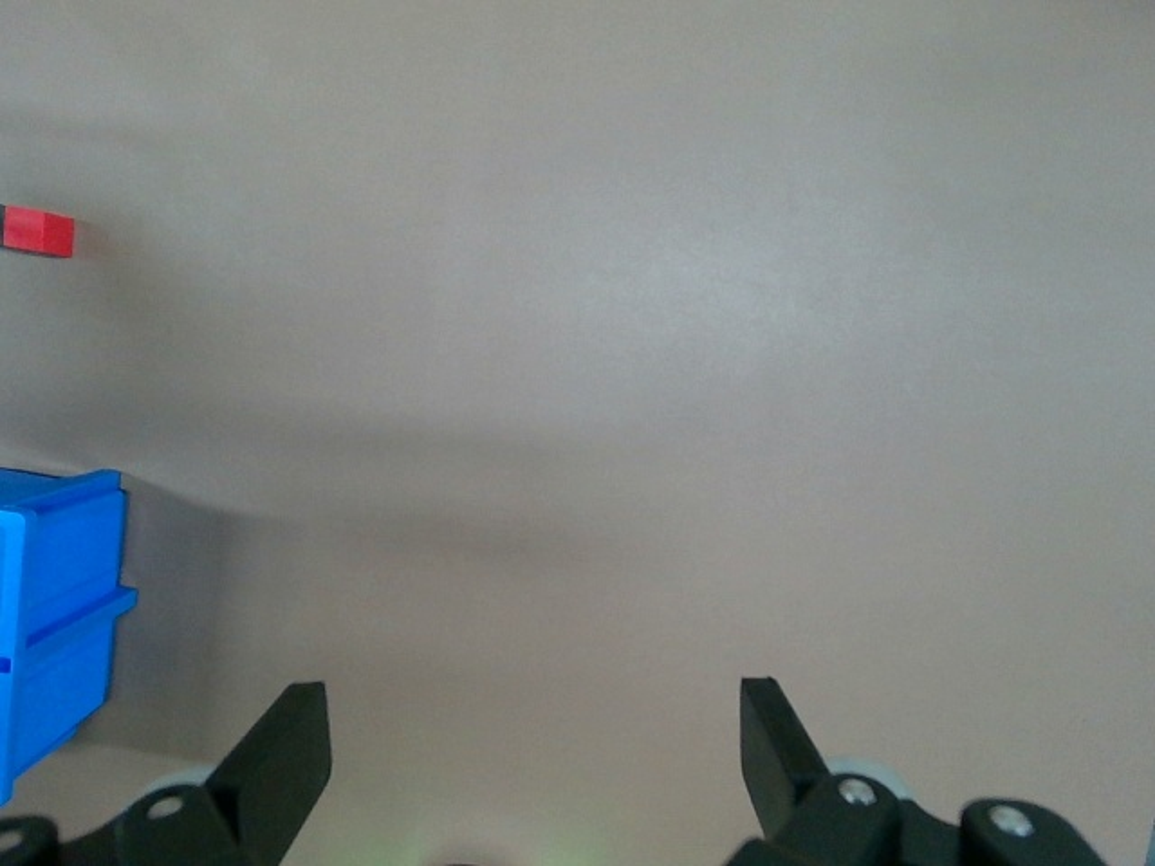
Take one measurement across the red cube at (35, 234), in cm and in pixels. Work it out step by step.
Actual span ~ 3.9 cm
Endpoints: (32, 254), (40, 209)
Apparent span = sqrt((40 - 32)**2 + (254 - 209)**2) = 46 px
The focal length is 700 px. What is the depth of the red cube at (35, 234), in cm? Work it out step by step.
Distance = focal length * actual span / apparent span = 700 * 3.9 / 46 = 59.3 cm
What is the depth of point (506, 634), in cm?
68.8
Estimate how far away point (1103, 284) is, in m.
0.630
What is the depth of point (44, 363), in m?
0.662
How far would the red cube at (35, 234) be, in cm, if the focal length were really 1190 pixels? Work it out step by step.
Distance = focal length * actual span / apparent span = 1190 * 3.9 / 46 = 100.9 cm
